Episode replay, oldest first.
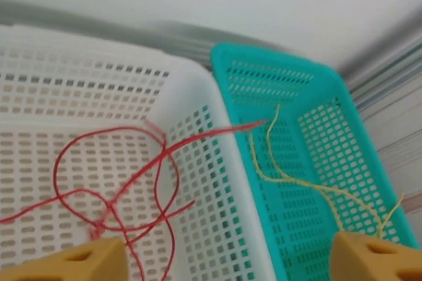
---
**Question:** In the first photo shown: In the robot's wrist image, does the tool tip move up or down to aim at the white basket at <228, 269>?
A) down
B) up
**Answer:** A

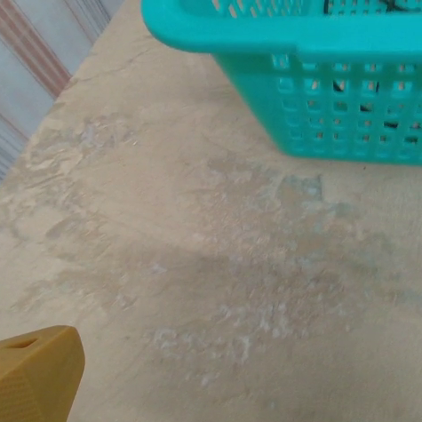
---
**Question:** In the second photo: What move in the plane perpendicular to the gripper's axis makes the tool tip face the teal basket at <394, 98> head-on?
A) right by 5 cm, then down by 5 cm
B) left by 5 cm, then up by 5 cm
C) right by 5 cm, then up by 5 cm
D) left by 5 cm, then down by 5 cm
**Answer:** C

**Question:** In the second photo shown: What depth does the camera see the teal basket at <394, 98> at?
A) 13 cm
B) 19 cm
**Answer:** A

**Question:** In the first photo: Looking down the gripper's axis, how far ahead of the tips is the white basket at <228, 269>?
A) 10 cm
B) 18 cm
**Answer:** B

